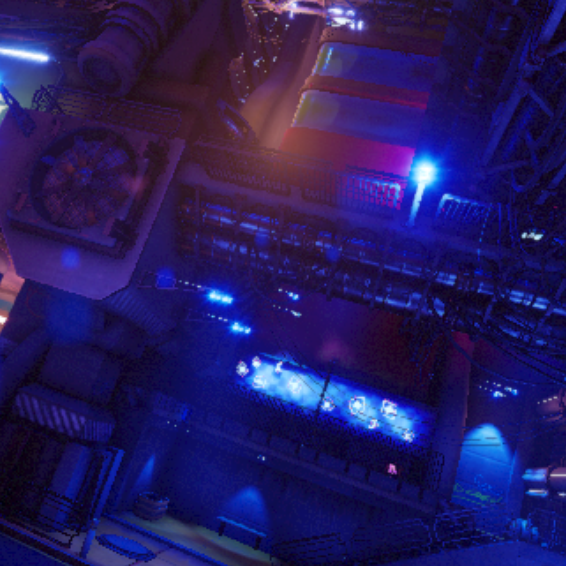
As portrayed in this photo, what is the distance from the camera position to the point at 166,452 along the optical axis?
2826 centimetres

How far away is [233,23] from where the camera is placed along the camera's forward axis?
31530 millimetres

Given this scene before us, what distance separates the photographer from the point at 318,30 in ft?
210

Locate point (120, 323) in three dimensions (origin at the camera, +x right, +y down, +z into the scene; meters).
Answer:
(-5.97, 1.43, 20.04)

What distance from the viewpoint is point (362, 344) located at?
3737cm

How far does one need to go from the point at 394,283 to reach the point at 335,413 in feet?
63.0

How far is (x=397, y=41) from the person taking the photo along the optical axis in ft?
146

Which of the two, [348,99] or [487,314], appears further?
[348,99]

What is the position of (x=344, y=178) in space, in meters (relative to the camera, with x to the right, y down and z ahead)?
(4.21, -7.59, 40.99)

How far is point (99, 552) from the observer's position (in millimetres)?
17551

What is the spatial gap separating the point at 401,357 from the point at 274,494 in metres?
13.0

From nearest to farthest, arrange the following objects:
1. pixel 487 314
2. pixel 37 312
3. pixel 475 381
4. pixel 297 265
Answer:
pixel 487 314, pixel 297 265, pixel 37 312, pixel 475 381

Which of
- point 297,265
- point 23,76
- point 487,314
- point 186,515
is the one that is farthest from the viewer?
point 186,515

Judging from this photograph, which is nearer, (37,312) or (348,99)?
(37,312)

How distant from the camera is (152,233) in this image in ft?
60.6

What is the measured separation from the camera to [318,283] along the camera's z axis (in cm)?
2013

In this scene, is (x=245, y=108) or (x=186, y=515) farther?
(x=245, y=108)

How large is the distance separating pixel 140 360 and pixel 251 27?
39.4 m

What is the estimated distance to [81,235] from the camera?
17134 mm

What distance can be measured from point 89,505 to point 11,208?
10735mm

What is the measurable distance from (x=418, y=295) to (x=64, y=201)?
12122 mm

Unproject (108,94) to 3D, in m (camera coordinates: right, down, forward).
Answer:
(-7.96, -8.57, 24.37)

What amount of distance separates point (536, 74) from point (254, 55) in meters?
46.9
